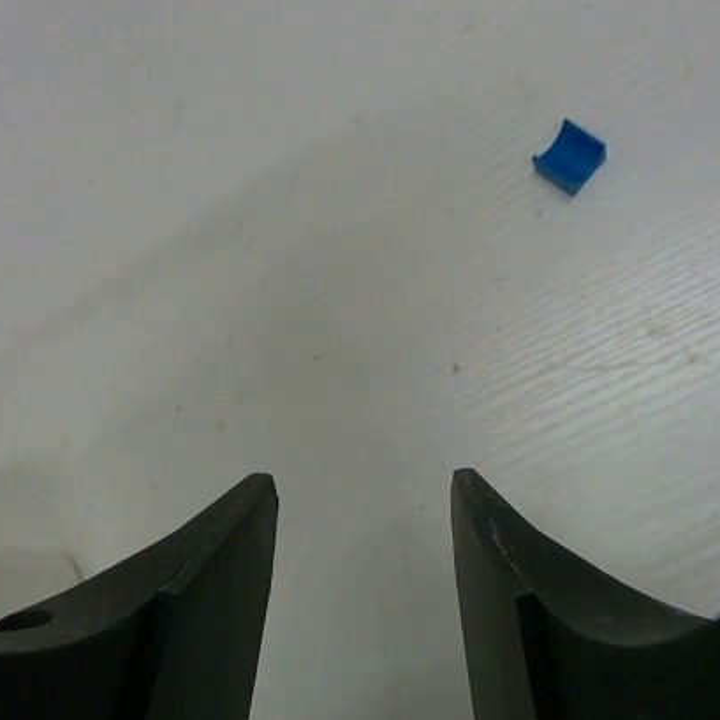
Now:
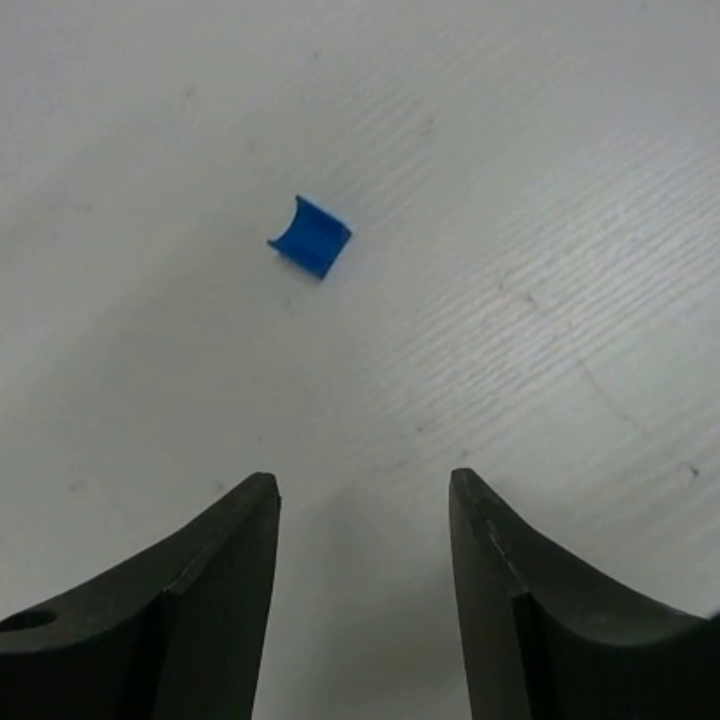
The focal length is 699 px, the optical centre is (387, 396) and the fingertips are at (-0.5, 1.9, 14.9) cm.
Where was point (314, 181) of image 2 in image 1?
[577, 110]
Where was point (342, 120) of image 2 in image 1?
[609, 59]
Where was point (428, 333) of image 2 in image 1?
[671, 249]
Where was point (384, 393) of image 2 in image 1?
[621, 298]
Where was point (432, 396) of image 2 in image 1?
[666, 305]
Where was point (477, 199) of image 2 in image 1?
out of view
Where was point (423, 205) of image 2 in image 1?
[678, 137]
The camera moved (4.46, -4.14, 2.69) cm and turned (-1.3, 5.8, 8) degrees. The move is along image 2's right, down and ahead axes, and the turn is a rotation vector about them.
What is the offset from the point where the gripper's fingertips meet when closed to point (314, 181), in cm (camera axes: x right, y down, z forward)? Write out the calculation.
In image 1: (577, 110)
Lens distortion: small
With the camera's turn undone = (577, 110) rotated by (1.3, -5.8, -8) degrees = (463, 78)
Disparity in x = 463 - 314 = 149 px
Pixels from centre = 463 - 387 = 76 px
Depth = (focal length * move right - pixels from centre * move ahead) / disparity = (699 * 4.46 - 76 * 2.69) / 149 = (3117.54 - 204.44) / 149 = 2913.1 / 149 = 19.6 cm
Right of the camera = (x - centre x) * depth / focal length = (314 - 387) * 19.6 / 699 = -2.0 cm
Down from the camera = (y - centre y) * depth / focal length = (181 - 396) * 19.6 / 699 = -6.0 cm
From the fingertips = (right, down, depth) - fingertips = (-2.0, -6.0, 19.6) - (-0.5, 1.9, 14.9) = (-1.5, -7.9, 4.7) cm
Between the fingers? no
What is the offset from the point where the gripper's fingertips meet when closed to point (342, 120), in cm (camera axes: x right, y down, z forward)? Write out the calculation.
In image 1: (609, 59)
Lens distortion: small
With the camera's turn undone = (609, 59) rotated by (1.3, -5.8, -8) degrees = (487, 25)
Disparity in x = 487 - 342 = 145 px
Pixels from centre = 487 - 387 = 100 px
Depth = (focal length * move right - pixels from centre * move ahead) / disparity = (699 * 4.46 - 100 * 2.69) / 145 = (3117.54 - 269) / 145 = 2848.54 / 145 = 19.6 cm
Right of the camera = (x - centre x) * depth / focal length = (342 - 387) * 19.6 / 699 = -1.3 cm
Down from the camera = (y - centre y) * depth / focal length = (120 - 396) * 19.6 / 699 = -7.7 cm
From the fingertips = (right, down, depth) - fingertips = (-1.3, -7.7, 19.6) - (-0.5, 1.9, 14.9) = (-0.8, -9.6, 4.7) cm
Between the fingers? no
